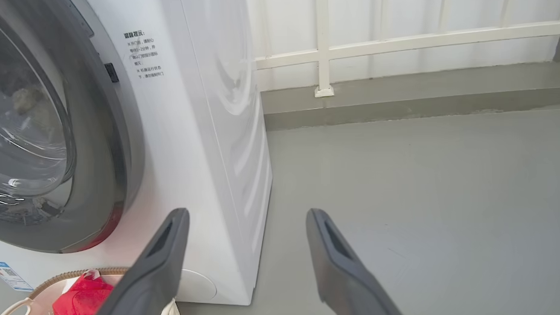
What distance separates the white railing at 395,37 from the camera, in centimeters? 105.3 cm.
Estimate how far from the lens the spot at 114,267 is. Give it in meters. 0.472 m.
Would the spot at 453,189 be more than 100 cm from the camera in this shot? No.
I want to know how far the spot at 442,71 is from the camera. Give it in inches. 45.4 in.
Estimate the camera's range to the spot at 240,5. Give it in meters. 0.524 m.
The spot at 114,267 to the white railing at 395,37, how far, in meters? 1.063 m.
